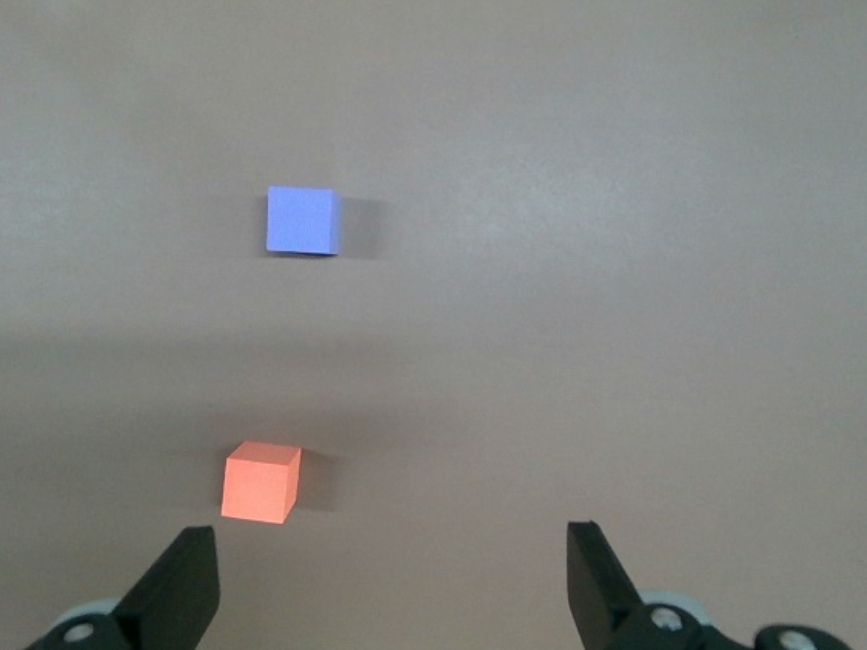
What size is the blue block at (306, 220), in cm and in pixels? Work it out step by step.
Real span ~ 6.5 cm
Endpoints: (268, 218), (339, 222)
Span in the image = sqrt((339 - 268)**2 + (222 - 218)**2) = 71 px
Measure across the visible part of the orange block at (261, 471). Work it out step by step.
Real span ~ 7.5 cm
Endpoints: (256, 519), (265, 444)
Span in the image = sqrt((265 - 256)**2 + (519 - 444)**2) = 76 px
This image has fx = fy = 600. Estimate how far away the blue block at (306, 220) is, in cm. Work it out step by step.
Depth = focal length * real span / span in the image = 600 * 6.5 / 71 = 54.9 cm
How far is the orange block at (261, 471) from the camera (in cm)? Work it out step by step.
Depth = focal length * real span / span in the image = 600 * 7.5 / 76 = 59.2 cm
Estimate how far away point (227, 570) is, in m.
0.65
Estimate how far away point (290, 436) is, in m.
0.64
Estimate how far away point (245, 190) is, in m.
0.61
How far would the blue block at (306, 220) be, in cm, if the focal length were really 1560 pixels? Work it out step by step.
Depth = focal length * real span / span in the image = 1560 * 6.5 / 71 = 142.8 cm
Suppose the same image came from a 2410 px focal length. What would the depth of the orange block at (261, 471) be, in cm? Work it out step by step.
Depth = focal length * real span / span in the image = 2410 * 7.5 / 76 = 237.8 cm
